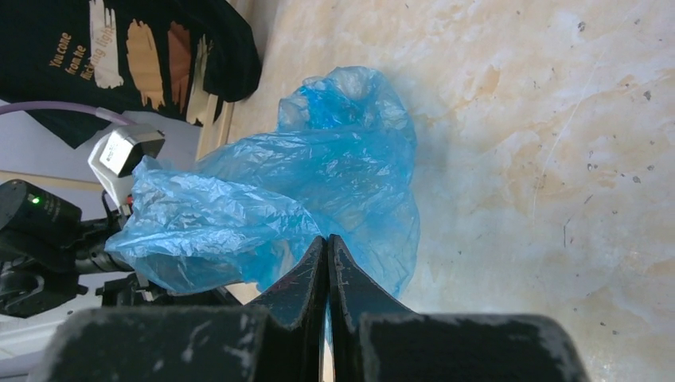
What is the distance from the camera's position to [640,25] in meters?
0.176

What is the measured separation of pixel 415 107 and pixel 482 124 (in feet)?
0.213

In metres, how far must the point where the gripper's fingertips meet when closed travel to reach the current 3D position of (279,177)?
0.070

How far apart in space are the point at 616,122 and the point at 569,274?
0.084 metres

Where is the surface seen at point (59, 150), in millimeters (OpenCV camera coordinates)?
(-540, -84, 658)

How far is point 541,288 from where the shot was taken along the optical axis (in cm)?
19.5

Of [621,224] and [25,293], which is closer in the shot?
[621,224]

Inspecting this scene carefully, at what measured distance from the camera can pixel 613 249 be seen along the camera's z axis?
17.2cm

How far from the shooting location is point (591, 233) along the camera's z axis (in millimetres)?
180

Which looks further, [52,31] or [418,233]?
[52,31]

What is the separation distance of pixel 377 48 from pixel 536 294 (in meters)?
0.255

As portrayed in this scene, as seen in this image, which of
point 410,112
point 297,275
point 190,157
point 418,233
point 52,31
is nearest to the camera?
point 297,275

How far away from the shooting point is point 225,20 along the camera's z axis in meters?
0.510

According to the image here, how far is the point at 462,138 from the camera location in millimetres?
249

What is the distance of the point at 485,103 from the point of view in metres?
0.238

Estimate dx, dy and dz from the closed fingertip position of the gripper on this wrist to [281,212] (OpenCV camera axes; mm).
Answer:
(-24, -11, 20)

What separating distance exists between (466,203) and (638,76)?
0.114 metres

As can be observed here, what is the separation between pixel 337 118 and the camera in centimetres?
28.2

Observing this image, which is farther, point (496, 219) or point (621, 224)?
point (496, 219)

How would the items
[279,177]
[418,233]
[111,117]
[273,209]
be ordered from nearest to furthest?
[273,209], [279,177], [418,233], [111,117]

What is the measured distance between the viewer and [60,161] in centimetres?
66.2

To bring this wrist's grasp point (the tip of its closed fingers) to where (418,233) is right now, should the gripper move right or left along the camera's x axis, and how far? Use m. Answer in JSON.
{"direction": "right", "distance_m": 0.065}

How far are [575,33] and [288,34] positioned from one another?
38.4 centimetres

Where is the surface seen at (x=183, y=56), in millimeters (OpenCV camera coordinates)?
(-260, -231, 575)

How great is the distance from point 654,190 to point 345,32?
319 millimetres

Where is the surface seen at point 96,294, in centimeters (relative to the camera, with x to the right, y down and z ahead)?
(-33.2, 14.0, 46.9)

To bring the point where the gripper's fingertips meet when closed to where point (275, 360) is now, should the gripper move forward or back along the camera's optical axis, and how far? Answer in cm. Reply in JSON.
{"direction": "back", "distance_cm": 10.8}
